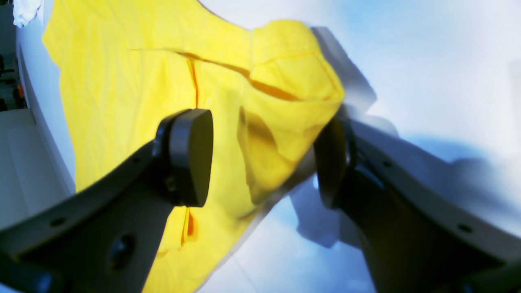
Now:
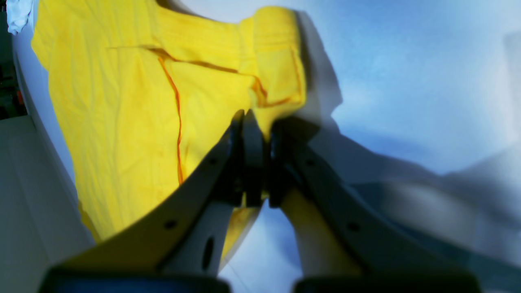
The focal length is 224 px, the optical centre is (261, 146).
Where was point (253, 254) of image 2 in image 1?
[259, 244]
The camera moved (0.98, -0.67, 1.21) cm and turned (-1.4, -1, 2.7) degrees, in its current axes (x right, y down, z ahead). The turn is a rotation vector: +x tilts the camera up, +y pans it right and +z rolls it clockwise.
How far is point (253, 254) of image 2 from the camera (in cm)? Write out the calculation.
In image 1: (259, 244)
Lens distortion: small
With the camera's turn undone = (259, 244) rotated by (1.4, 1, -2.7) degrees = (267, 237)
Parallax in y = 237 − 254 = -17 px
Pixels from centre = 237 − 146 = 91 px
Depth = (focal length × move down − pixels from centre × move ahead) / parallax = (224 × (-0.67) − 91 × 1.21) / (-17) = (-150.08 − 110.11) / (-17) = -260.19 / (-17) = 15.3 cm
